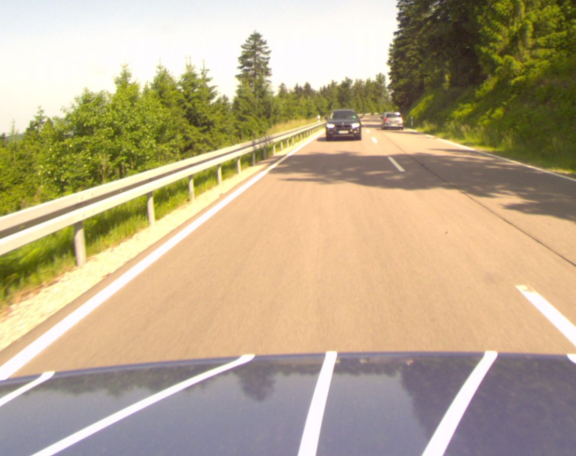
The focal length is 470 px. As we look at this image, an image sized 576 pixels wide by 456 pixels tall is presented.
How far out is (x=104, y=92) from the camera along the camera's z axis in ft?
88.9

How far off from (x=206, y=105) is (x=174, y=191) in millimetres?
35492

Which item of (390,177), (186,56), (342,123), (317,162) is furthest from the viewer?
(186,56)

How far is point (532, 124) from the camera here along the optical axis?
19830 mm

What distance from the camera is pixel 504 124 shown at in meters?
23.0

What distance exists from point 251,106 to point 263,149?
4918 cm

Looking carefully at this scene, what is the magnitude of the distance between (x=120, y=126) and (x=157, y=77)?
15232mm

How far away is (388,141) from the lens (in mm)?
24585

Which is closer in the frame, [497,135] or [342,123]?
[497,135]

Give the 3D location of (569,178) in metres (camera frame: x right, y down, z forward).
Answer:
(7.12, -1.18, 11.36)

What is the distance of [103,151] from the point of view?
87.9 ft

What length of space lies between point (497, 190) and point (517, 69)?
18589 millimetres

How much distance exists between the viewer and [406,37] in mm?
68674

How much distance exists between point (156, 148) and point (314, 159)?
617 inches

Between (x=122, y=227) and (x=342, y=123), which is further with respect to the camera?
(x=342, y=123)

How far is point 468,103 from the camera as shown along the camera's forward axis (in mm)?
34980

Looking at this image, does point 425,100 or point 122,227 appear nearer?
point 122,227

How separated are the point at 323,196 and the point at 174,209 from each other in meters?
2.84

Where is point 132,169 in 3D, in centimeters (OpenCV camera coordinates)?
(-925, -363, 2940)

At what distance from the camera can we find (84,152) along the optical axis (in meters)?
26.7

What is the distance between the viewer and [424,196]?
29.8 ft

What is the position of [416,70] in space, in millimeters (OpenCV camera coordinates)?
(19835, -23832, 68275)

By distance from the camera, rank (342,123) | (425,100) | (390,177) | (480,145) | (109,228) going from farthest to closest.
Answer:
1. (425,100)
2. (342,123)
3. (480,145)
4. (390,177)
5. (109,228)
